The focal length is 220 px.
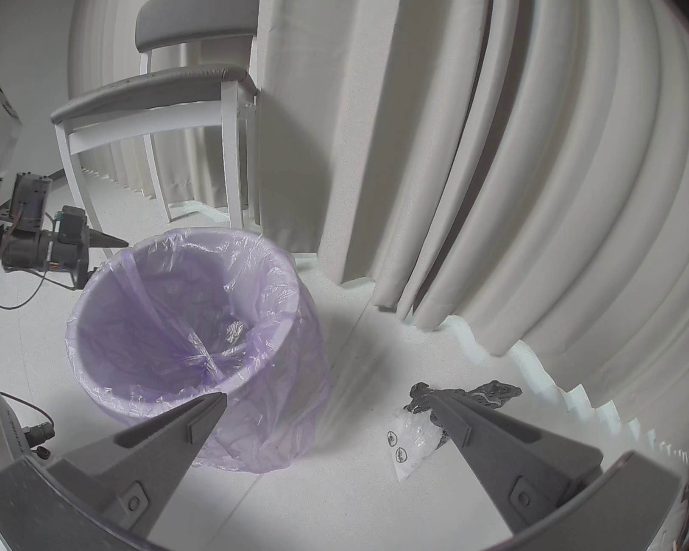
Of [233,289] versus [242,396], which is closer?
[242,396]

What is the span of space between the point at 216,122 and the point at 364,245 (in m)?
0.37

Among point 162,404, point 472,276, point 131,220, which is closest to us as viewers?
point 162,404

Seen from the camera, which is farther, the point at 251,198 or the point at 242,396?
the point at 251,198

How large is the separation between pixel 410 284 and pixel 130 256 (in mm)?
447

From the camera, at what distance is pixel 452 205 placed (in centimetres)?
31.1

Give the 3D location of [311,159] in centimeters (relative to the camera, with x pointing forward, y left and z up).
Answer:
(44.4, 6.9, 25.4)

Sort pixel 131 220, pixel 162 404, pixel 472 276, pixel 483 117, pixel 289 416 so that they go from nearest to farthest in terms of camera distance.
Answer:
pixel 162 404 < pixel 289 416 < pixel 483 117 < pixel 472 276 < pixel 131 220

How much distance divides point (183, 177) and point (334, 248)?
0.71 meters

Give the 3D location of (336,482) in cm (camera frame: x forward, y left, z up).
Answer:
(24.1, 0.5, -30.1)

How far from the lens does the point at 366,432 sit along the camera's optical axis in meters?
0.31

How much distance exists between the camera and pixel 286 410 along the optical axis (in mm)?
171

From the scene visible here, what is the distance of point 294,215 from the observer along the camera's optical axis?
0.53 metres

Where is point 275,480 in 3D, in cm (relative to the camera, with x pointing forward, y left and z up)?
(22.7, 9.3, -29.1)

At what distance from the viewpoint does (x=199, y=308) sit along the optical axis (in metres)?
0.29

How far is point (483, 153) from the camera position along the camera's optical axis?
11.12 inches

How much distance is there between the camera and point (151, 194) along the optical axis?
764mm

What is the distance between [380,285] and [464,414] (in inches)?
15.69

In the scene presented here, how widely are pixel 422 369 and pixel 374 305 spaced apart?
0.571ft

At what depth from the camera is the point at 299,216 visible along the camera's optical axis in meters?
0.53

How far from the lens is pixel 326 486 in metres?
0.23

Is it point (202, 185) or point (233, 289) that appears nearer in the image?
point (233, 289)

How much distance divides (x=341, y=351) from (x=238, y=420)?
1.004ft
